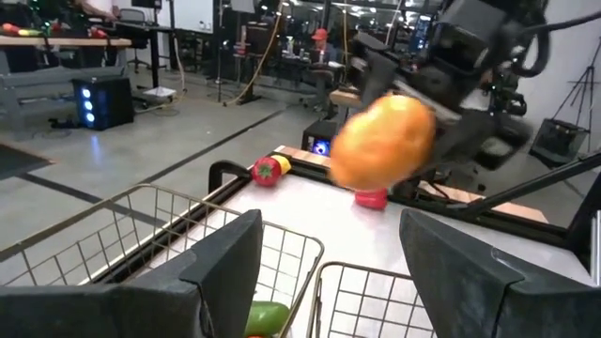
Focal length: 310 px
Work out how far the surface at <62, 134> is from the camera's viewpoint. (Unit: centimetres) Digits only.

298.8

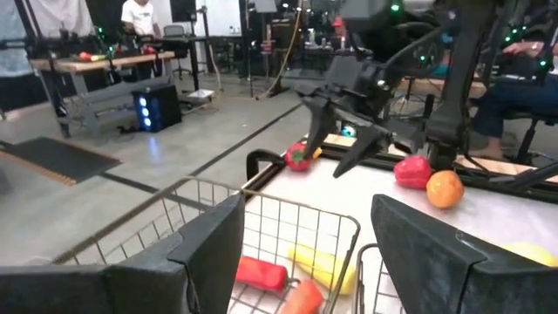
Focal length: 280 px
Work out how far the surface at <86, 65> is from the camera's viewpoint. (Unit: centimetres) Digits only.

279.7

